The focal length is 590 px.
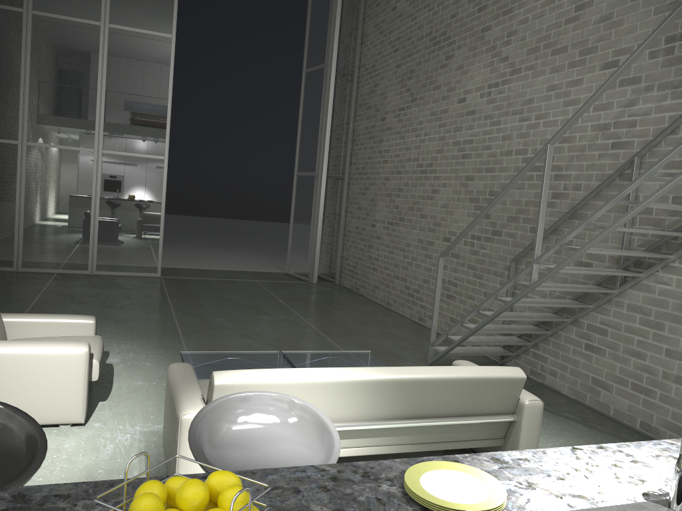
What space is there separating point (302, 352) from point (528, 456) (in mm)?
3652

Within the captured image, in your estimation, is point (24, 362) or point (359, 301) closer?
point (24, 362)

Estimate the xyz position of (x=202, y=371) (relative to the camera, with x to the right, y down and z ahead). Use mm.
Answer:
(-1009, 844, 4291)

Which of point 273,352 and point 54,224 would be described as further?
point 54,224

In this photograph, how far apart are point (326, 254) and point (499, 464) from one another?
33.1 feet

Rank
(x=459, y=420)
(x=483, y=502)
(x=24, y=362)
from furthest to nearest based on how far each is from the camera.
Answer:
(x=24, y=362), (x=459, y=420), (x=483, y=502)

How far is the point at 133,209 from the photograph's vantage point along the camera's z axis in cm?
978

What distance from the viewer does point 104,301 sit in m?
7.65

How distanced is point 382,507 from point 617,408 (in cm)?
430

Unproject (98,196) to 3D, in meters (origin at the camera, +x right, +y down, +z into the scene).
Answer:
(-3.92, -0.95, 9.56)

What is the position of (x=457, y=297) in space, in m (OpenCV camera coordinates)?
(1.42, 0.52, 7.23)

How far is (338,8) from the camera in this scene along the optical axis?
414 inches

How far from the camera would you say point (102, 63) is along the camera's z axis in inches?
369

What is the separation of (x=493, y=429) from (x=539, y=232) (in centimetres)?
166

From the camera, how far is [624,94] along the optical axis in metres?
4.94

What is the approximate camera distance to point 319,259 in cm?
1176

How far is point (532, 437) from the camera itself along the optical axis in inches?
137

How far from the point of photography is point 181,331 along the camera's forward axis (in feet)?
21.2

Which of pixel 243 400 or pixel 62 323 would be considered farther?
pixel 62 323

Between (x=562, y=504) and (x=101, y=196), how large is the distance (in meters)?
9.50

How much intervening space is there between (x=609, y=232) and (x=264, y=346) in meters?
3.61

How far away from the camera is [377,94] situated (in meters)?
9.92

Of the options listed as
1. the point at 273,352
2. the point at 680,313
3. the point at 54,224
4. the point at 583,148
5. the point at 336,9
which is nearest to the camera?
the point at 680,313
